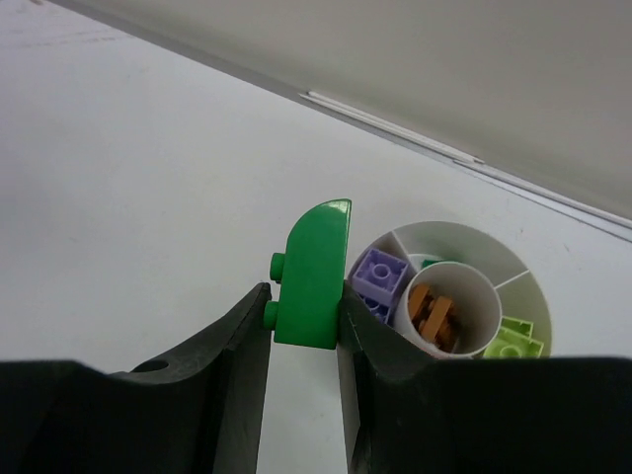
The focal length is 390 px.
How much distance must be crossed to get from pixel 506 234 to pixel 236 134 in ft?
1.047

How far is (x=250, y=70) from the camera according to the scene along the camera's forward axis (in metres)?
0.520

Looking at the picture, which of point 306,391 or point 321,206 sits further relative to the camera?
point 306,391

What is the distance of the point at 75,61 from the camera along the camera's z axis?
0.529 meters

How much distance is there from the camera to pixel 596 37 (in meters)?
0.286

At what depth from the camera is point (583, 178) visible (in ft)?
1.321

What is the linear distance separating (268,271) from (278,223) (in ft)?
0.168

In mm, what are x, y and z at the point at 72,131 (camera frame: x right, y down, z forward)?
(-305, -134, 479)

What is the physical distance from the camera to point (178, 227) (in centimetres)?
41.7

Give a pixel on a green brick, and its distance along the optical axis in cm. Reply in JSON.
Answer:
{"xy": [311, 276], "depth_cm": 12.1}

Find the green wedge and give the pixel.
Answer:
(427, 263)

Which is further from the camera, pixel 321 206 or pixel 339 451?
pixel 339 451

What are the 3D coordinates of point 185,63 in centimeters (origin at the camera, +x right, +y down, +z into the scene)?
(-17.7, -23.5, 51.6)

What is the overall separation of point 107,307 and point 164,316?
61mm

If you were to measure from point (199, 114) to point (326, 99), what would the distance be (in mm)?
157

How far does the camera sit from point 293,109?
47.5cm

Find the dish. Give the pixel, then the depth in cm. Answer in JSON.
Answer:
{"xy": [459, 242], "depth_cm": 30.5}

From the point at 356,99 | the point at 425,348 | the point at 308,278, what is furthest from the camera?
the point at 356,99

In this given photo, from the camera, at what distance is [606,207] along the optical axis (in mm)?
408

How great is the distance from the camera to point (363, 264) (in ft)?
0.962
